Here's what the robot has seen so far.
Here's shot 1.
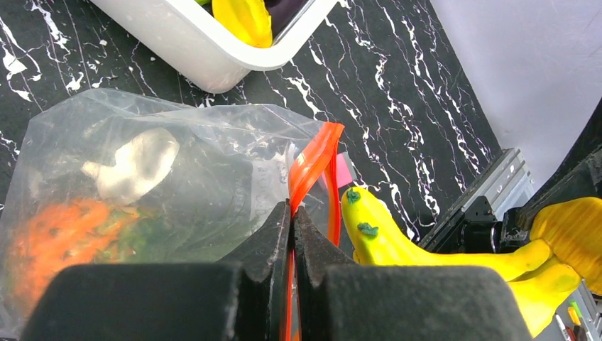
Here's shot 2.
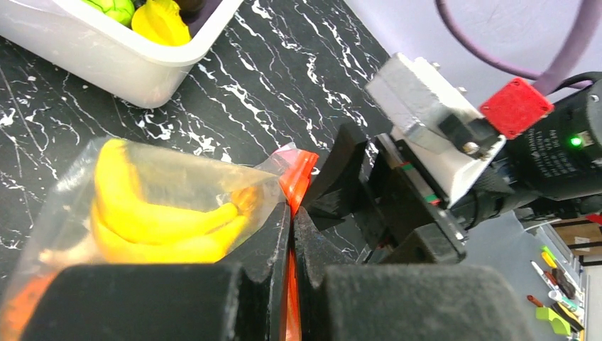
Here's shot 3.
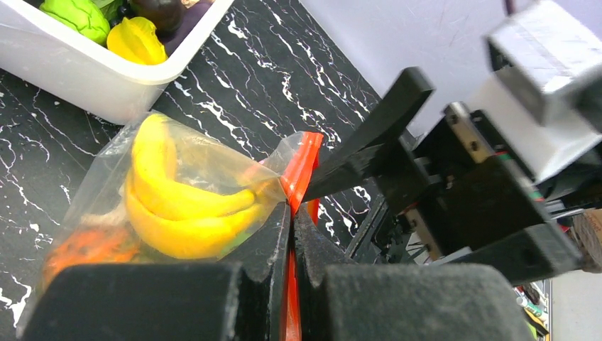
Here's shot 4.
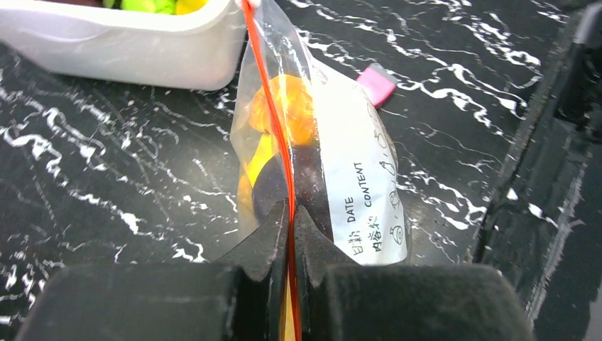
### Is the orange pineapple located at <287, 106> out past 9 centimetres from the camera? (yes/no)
yes

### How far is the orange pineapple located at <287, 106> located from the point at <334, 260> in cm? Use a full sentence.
The direct distance between the orange pineapple located at <287, 106> and the point at <334, 260> works out to 9.2 centimetres.

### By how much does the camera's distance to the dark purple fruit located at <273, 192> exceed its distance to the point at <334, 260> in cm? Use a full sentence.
The front-to-back separation from the point at <334, 260> back to the dark purple fruit located at <273, 192> is 7.7 centimetres.

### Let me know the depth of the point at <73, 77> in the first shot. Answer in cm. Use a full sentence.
The camera sees the point at <73, 77> in the first shot at a depth of 30.3 centimetres.

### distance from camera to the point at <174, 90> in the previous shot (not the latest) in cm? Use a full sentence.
Relative to the camera, the point at <174, 90> in the previous shot (not the latest) sits at a depth of 44.4 centimetres.

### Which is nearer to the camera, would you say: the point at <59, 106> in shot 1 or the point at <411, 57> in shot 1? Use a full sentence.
Weighing the point at <59, 106> in shot 1 against the point at <411, 57> in shot 1 for camera distance, the nearer is the point at <59, 106> in shot 1.

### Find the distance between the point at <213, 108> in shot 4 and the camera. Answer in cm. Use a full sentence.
From the lens, the point at <213, 108> in shot 4 is about 39.1 centimetres away.

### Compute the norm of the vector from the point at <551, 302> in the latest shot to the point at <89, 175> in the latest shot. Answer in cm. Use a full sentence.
The segment joining the point at <551, 302> in the latest shot and the point at <89, 175> in the latest shot has a length of 53.8 centimetres.

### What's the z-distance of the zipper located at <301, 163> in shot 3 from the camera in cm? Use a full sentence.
By my estimate, the zipper located at <301, 163> in shot 3 is 16.0 centimetres from the camera.

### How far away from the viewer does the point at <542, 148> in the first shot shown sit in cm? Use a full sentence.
The z-distance from the camera to the point at <542, 148> in the first shot shown is 65.1 centimetres.

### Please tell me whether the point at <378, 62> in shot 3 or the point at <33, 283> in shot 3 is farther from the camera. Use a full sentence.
Of the point at <378, 62> in shot 3 and the point at <33, 283> in shot 3, the one farther from the camera is the point at <378, 62> in shot 3.

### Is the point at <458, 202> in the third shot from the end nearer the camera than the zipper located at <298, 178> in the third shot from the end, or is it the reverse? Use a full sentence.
Comparing how far the point at <458, 202> in the third shot from the end and the zipper located at <298, 178> in the third shot from the end are from the camera, the nearer is the zipper located at <298, 178> in the third shot from the end.

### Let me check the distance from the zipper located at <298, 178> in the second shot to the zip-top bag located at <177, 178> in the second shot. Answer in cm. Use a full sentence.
The estimated distance from the zip-top bag located at <177, 178> in the second shot to the zipper located at <298, 178> in the second shot is 20.6 centimetres.

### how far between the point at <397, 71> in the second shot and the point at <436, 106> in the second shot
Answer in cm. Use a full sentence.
Measured in 3D, the distance from the point at <397, 71> in the second shot to the point at <436, 106> in the second shot is 2.6 centimetres.

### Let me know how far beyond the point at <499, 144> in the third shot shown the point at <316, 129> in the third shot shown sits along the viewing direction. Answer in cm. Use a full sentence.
Subtracting the depth of the point at <499, 144> in the third shot shown from that of the point at <316, 129> in the third shot shown gives 41.3 centimetres.

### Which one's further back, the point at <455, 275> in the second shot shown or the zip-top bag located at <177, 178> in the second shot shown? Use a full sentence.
Seen from the camera, of the point at <455, 275> in the second shot shown and the zip-top bag located at <177, 178> in the second shot shown the further one is the zip-top bag located at <177, 178> in the second shot shown.

